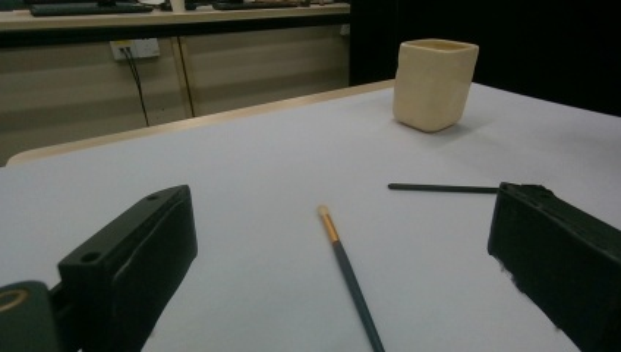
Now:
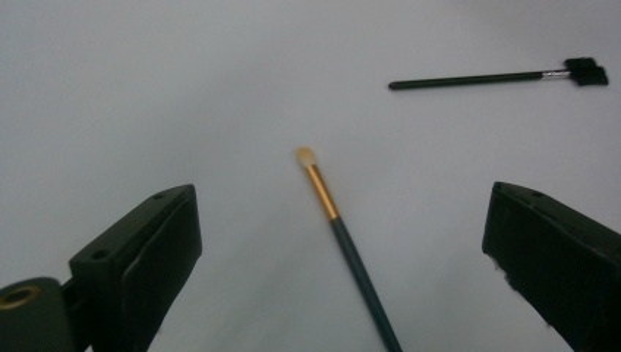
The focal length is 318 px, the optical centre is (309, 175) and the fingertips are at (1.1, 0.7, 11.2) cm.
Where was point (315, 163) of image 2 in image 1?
[328, 213]
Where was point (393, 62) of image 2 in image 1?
[391, 176]
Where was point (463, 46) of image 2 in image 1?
[443, 172]
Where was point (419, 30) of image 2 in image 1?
[412, 163]
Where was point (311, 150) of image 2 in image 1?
[326, 207]
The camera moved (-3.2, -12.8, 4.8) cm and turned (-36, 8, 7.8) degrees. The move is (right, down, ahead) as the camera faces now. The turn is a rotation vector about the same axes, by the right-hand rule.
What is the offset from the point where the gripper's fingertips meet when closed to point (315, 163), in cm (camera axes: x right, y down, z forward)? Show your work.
Match in image 1: (328, 213)
Lens distortion: small
With the camera's turn undone = (328, 213) rotated by (36, -8, -7.8) degrees = (272, -3)
Disparity in y = -3 - 163 = -166 px
Pixels from centre = -3 - 175 = -178 px
Depth = (focal length * move down - pixels from centre * move ahead) / disparity = (318 * (-12.8) - (-178) * 4.8) / (-166) = (-4070.4 - (-854.4)) / (-166) = -3216 / (-166) = 19.4 cm
Right of the camera = (x - centre x) * depth / focal length = (315 - 309) * 19.4 / 318 = 0.4 cm
Down from the camera = (y - centre y) * depth / focal length = (163 - 175) * 19.4 / 318 = -0.7 cm
Offset = (right, down, depth) - fingertips = (0.4, -0.7, 19.4) - (1.1, 0.7, 11.2) = (-0.7, -1.4, 8.2) cm
Is that point where the fingertips would close? no
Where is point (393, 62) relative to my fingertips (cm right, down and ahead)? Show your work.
Match in image 1: (391, 176)
Lens distortion: small
With the camera's turn undone = (391, 176) rotated by (36, -8, -7.8) degrees = (341, -62)
Disparity in y = -62 - 62 = -124 px
Pixels from centre = -62 - 175 = -237 px
Depth = (focal length * move down - pixels from centre * move ahead) / disparity = (318 * (-12.8) - (-237) * 4.8) / (-124) = (-4070.4 - (-1137.6)) / (-124) = -2932.8 / (-124) = 23.7 cm
Right of the camera = (x - centre x) * depth / focal length = (393 - 309) * 23.7 / 318 = 6.3 cm
Down from the camera = (y - centre y) * depth / focal length = (62 - 175) * 23.7 / 318 = -8.4 cm
Offset = (right, down, depth) - fingertips = (6.3, -8.4, 23.7) - (1.1, 0.7, 11.2) = (5.2, -9.1, 12.5) cm
Is that point where the fingertips would close? no
